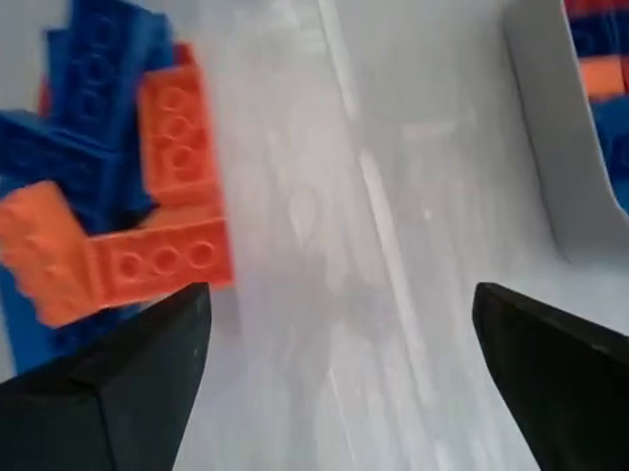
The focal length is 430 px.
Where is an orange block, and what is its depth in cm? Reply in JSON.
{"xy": [30, 226], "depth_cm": 18.8}
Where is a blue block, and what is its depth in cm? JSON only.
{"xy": [112, 26], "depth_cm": 18.5}
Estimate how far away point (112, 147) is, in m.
0.197
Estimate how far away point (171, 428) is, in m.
0.084
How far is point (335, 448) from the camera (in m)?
0.242
